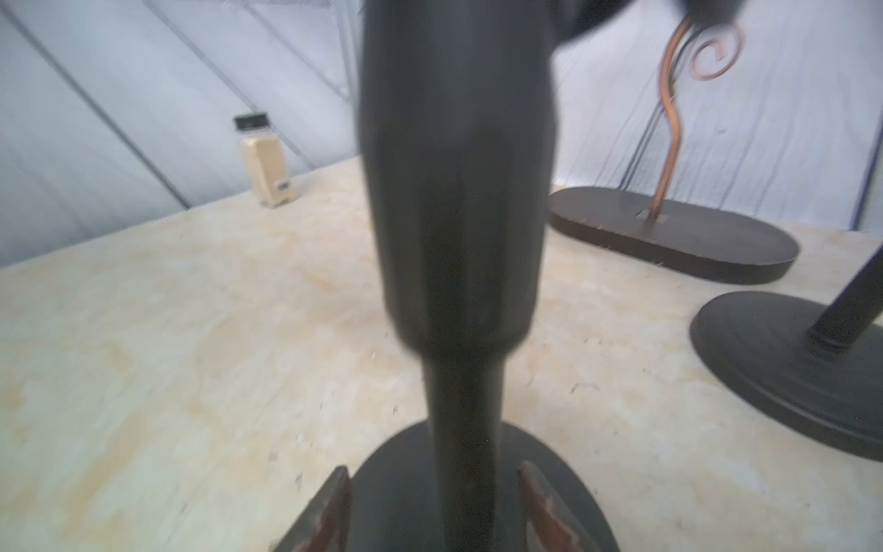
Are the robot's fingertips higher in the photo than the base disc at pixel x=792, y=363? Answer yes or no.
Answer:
No
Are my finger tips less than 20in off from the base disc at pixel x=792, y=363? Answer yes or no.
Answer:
Yes
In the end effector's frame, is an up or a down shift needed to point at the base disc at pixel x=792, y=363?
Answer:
Down
